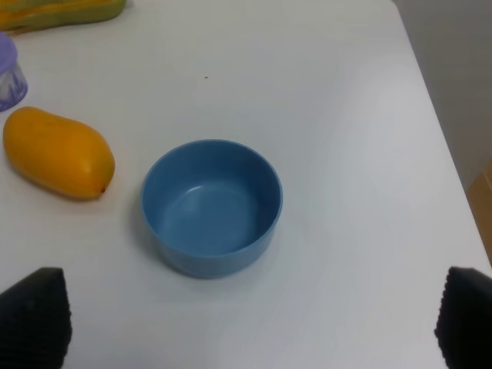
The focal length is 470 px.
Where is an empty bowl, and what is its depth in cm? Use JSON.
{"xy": [211, 206], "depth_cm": 43.1}
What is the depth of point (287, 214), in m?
0.439
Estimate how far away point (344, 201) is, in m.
0.453
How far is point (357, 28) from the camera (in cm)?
62.4
